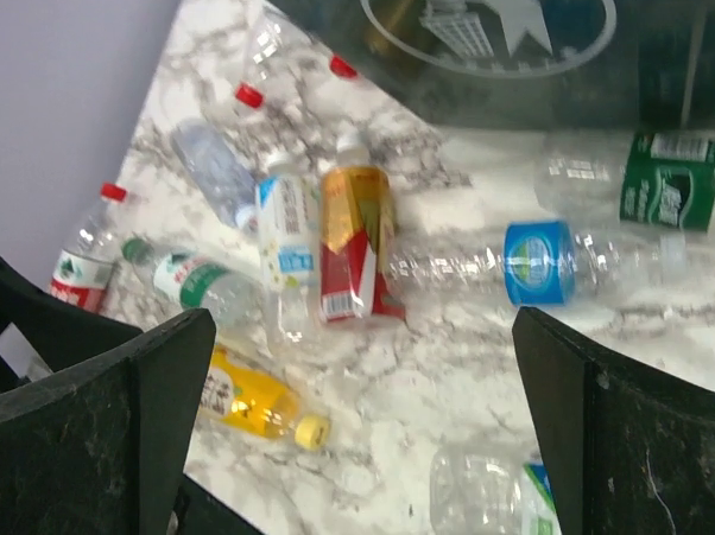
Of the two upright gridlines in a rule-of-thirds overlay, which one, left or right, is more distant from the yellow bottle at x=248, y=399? right
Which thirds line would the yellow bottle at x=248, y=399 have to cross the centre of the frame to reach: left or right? right
